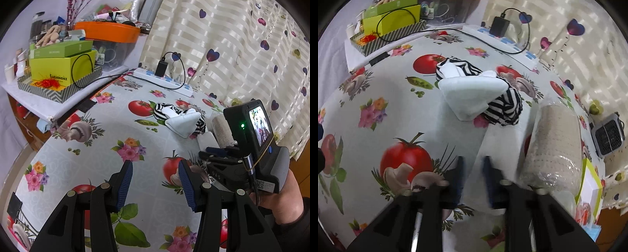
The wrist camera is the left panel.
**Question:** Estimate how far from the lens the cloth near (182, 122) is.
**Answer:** 0.256 m

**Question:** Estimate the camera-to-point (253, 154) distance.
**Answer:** 0.097 m

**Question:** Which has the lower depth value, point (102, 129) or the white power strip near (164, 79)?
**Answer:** point (102, 129)

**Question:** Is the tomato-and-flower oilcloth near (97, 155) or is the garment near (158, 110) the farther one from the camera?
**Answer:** the garment

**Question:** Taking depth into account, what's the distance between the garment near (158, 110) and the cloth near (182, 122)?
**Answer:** 0.064 m

